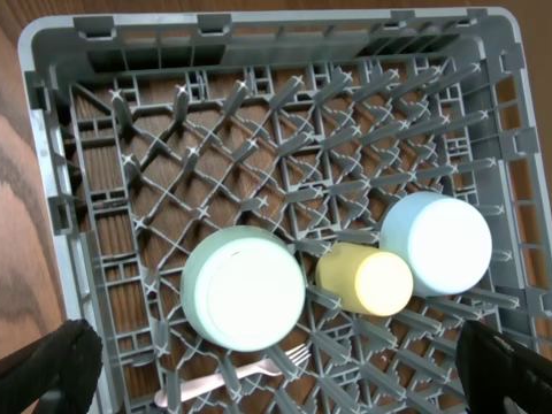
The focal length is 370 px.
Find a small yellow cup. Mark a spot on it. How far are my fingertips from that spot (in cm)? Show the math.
Where the fingertips would meet: at (275, 339), depth ≈ 9.5 cm
Small yellow cup: at (363, 274), depth ≈ 33.3 cm
Forward = object depth - fingertip depth = 33.3 - 9.5 = 23.8 cm
Right of the fingertips ≈ 7.7 cm
Down from the fingertips ≈ 2.6 cm
Distance = √(forward² + right² + down²) = √(23.8² + 7.7² + 2.6²) = 25.1 cm
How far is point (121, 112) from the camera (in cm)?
34.7
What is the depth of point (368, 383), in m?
0.44
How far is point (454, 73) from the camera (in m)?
0.45
